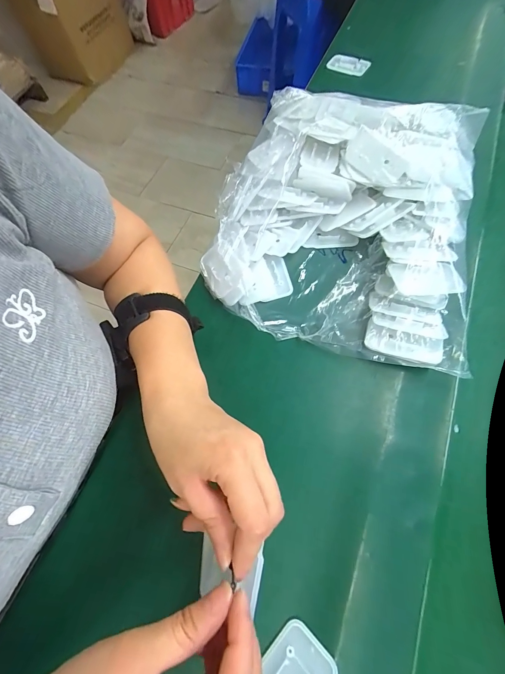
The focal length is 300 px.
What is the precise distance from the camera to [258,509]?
0.171 metres

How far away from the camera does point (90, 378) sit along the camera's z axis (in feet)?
0.646

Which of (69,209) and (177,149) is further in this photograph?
(177,149)

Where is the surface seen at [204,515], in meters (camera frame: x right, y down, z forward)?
(-0.030, 0.114, 0.188)

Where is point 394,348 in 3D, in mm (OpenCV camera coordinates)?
(136, 11, 284)

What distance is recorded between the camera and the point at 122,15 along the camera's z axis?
144.3 centimetres

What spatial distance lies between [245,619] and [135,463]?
165 millimetres

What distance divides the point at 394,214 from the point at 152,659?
15.76 inches

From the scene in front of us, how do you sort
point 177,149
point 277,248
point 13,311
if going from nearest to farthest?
point 13,311 < point 277,248 < point 177,149

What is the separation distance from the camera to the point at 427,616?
0.222 metres

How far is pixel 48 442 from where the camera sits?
172 millimetres

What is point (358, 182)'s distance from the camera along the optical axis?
0.333 m

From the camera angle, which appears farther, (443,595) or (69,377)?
(443,595)

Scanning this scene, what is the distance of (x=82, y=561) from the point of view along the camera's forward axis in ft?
0.800

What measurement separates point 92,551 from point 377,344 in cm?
31.1

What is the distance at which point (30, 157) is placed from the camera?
17.8 centimetres

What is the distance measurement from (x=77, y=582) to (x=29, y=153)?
1.019 feet

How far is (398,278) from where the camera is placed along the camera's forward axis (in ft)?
0.958

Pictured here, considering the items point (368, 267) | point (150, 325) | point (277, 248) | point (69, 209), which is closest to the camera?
point (69, 209)

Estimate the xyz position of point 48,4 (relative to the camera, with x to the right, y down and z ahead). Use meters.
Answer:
(-0.860, -1.404, 1.250)

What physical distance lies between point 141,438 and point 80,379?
120mm

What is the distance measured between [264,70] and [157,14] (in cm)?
68.0
